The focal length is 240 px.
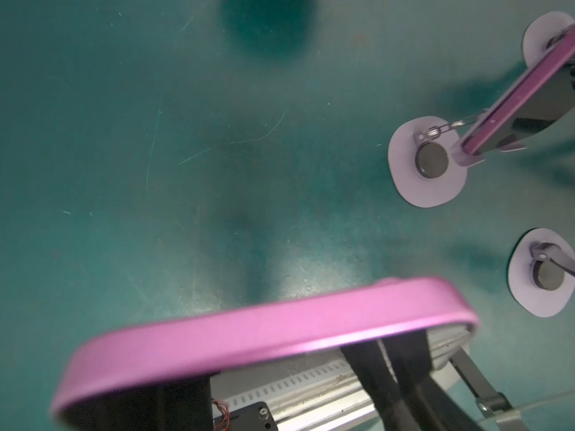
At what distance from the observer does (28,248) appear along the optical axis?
0.613ft

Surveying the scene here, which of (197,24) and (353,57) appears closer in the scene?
(197,24)

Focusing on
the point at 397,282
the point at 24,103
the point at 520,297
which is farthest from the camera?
the point at 520,297

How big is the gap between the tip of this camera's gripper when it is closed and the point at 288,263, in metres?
0.128

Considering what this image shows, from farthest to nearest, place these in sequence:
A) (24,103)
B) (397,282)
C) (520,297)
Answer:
1. (520,297)
2. (24,103)
3. (397,282)

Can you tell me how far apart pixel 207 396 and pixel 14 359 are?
225 mm

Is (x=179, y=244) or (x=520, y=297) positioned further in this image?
(x=520, y=297)

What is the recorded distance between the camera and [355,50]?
234mm

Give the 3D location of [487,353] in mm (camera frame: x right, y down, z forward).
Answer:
(201, 131, 259)

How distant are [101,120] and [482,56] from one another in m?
0.379

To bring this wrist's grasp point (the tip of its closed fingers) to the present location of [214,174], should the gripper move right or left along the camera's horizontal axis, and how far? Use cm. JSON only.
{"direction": "left", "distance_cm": 6.0}

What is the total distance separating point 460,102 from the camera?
0.254m

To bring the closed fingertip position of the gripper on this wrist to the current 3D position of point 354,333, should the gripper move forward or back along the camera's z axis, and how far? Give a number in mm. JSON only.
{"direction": "back", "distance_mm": 59}

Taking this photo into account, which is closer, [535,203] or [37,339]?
[37,339]

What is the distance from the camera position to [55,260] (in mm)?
190

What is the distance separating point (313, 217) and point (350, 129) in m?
0.088

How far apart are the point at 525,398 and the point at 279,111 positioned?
0.370 m

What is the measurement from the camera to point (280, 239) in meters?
0.222

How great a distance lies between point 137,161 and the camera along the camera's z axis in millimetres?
200

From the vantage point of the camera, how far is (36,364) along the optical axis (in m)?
0.189

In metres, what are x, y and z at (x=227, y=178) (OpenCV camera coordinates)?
(-0.055, -0.032, 0.213)

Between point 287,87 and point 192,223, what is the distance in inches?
5.74

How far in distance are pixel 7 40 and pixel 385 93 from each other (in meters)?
0.335

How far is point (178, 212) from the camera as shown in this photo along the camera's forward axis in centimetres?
20.6

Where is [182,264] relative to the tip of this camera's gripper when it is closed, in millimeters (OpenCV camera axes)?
(-87, -8, 111)

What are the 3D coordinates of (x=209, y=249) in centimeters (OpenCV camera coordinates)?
(-6.9, 2.8, 21.1)

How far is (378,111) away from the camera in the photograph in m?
0.238
